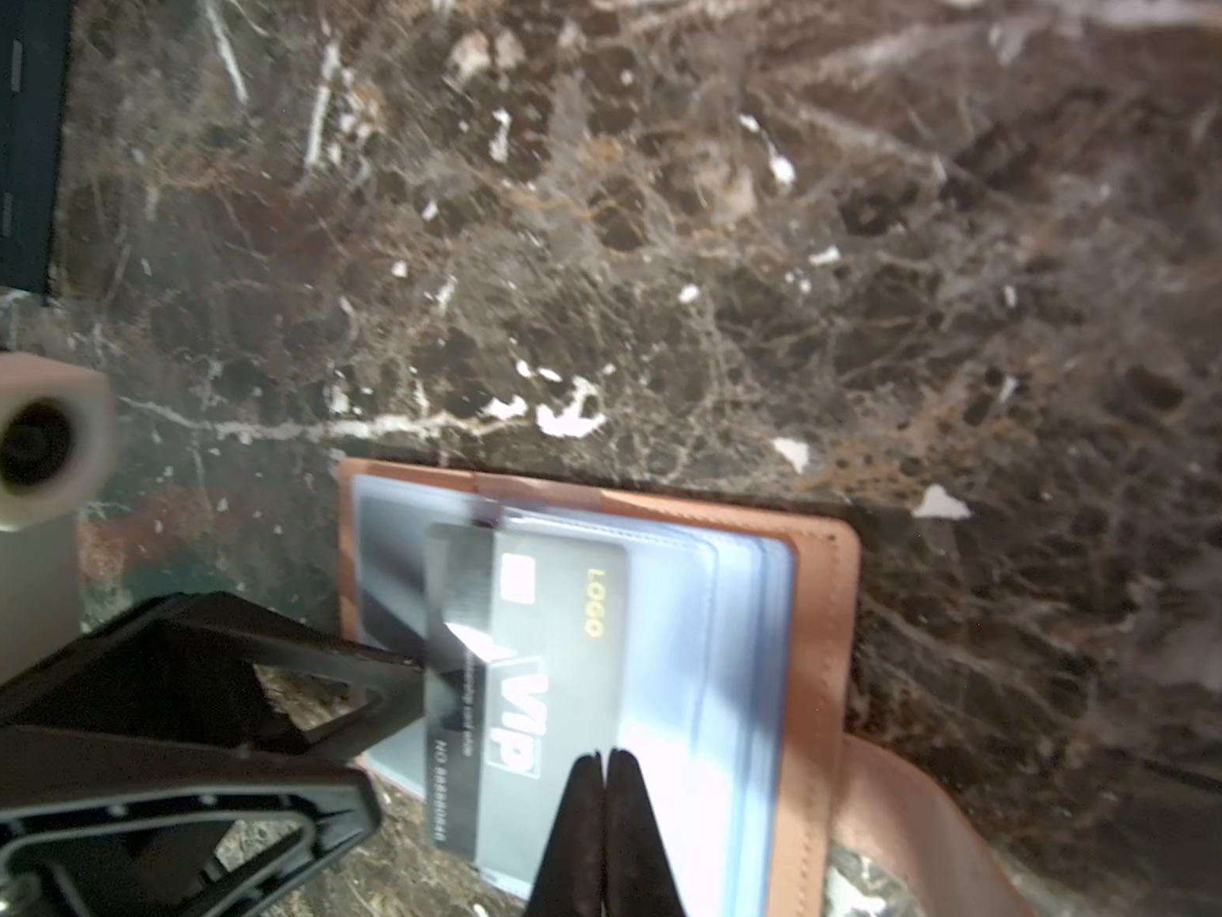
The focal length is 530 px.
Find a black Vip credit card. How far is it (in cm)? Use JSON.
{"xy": [524, 594], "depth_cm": 13.4}
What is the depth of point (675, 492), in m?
0.126
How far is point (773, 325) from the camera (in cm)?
11.2
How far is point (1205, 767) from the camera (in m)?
0.083
